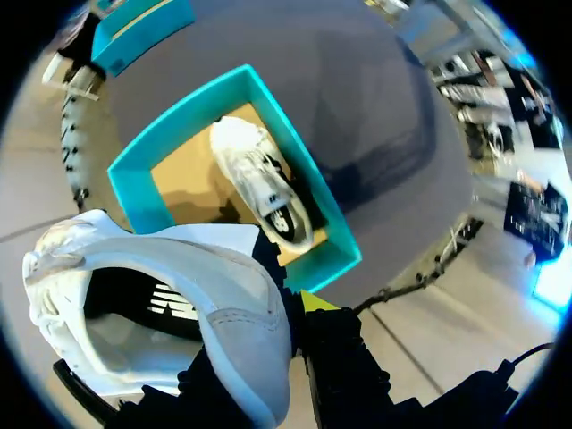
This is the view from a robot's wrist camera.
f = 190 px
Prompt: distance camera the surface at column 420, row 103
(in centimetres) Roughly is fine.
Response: 39

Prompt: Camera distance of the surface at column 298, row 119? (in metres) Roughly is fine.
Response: 0.38

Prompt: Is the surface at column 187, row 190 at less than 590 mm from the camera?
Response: yes

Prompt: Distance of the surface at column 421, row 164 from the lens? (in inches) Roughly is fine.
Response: 17

